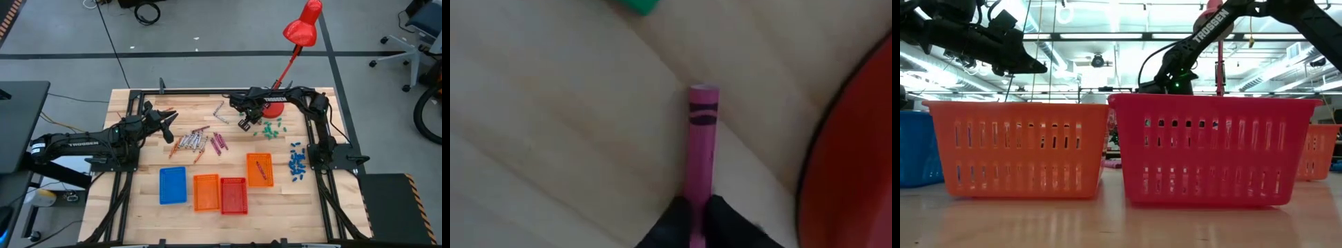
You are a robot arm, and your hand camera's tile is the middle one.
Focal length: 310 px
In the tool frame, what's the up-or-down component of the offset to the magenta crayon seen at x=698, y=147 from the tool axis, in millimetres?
up: 27 mm
